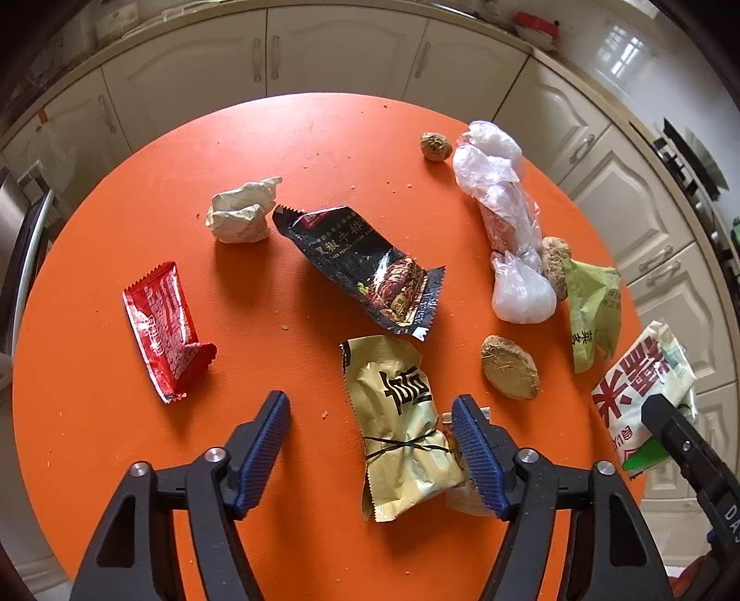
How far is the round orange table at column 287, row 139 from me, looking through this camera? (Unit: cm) Somewhere near 18.8 cm.
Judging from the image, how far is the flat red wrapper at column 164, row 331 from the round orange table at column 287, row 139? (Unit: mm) Close to 171 mm.
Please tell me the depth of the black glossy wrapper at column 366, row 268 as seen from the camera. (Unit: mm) 139 mm from the camera.
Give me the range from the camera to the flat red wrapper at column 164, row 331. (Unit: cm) 11.7 cm or so.
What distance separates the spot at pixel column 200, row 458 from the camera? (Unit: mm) I'd say 71 mm.
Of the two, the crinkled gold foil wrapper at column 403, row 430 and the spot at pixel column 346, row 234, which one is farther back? The spot at pixel column 346, row 234 sits farther back.
